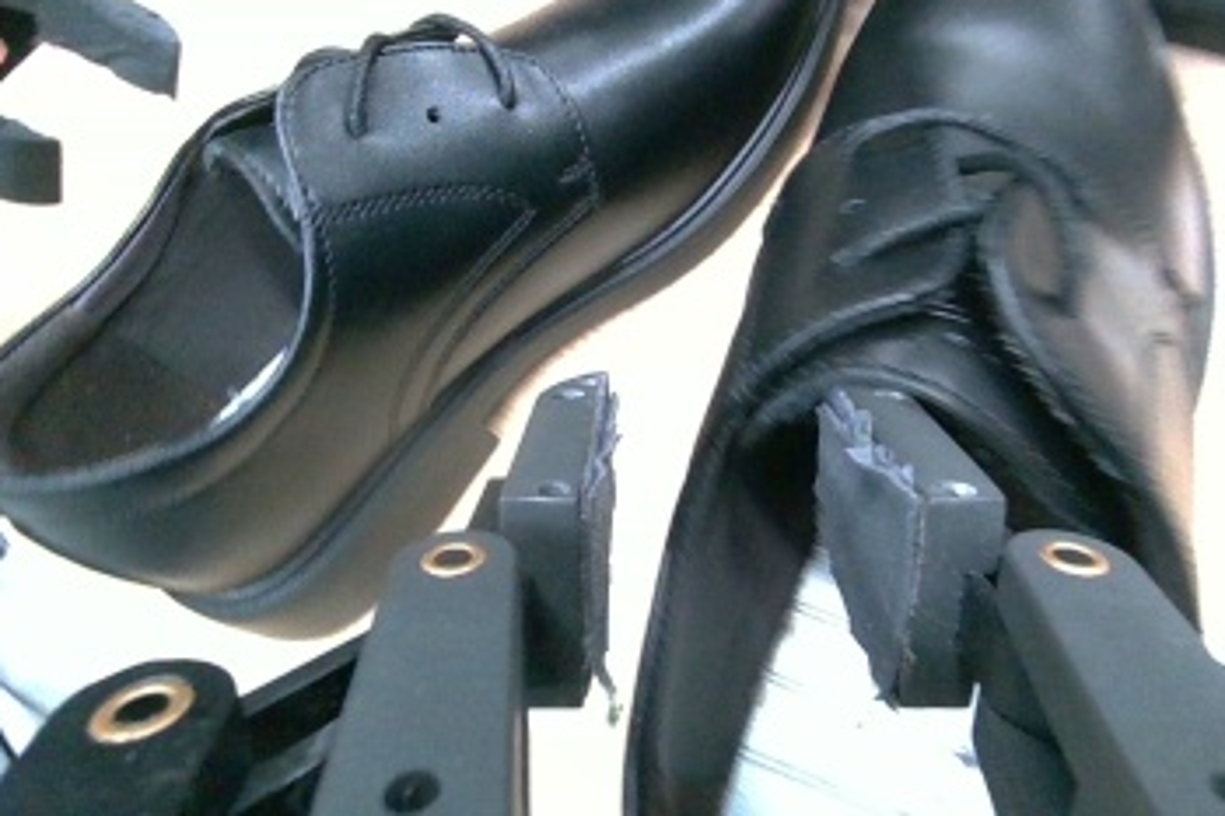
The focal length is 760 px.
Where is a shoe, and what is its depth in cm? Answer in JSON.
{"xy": [428, 208], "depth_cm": 16.9}
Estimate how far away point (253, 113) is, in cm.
16.7
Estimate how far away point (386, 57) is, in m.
0.170
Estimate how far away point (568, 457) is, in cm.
8.2
